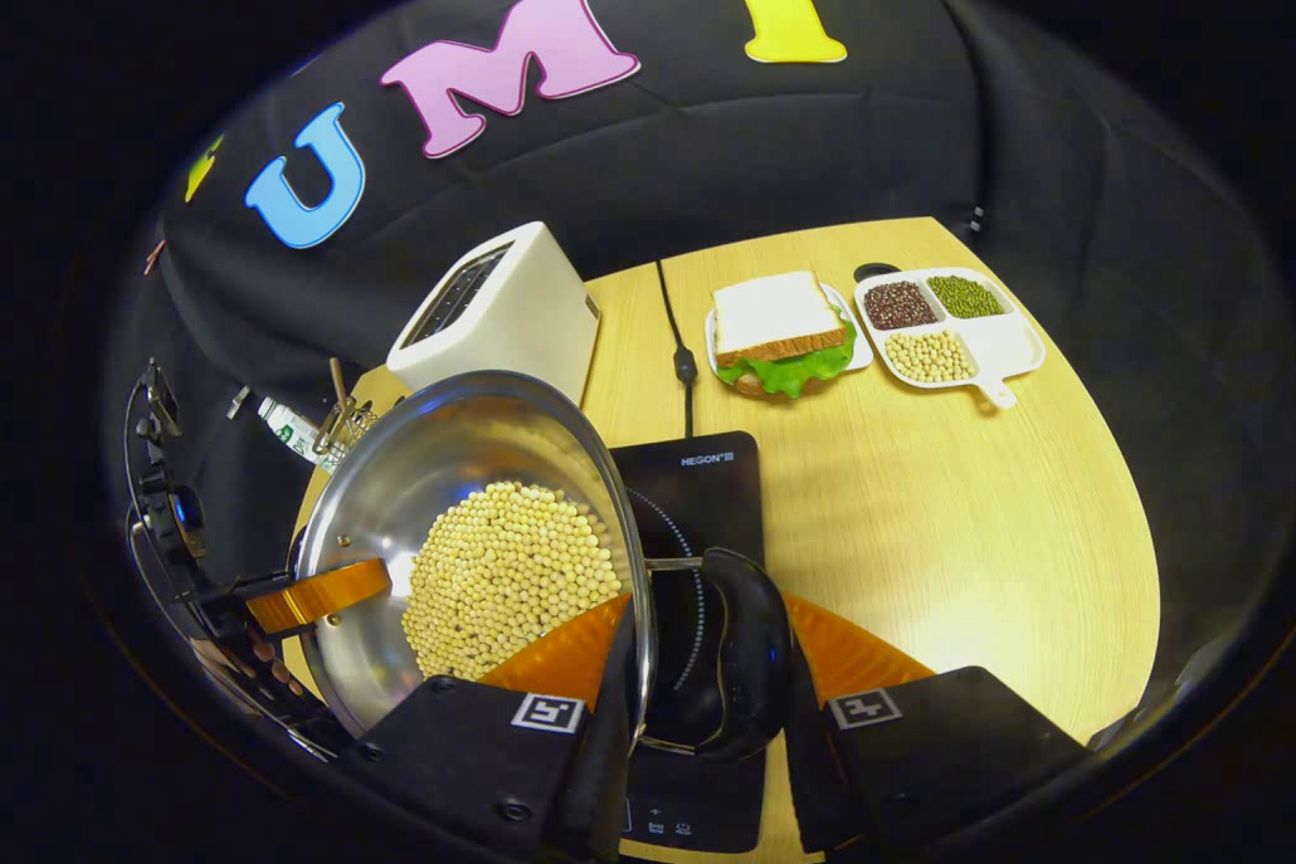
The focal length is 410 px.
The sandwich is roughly 11.1 centimetres across.
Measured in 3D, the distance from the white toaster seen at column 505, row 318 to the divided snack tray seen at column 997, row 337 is 40.8 centimetres.
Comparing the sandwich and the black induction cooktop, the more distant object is the sandwich.
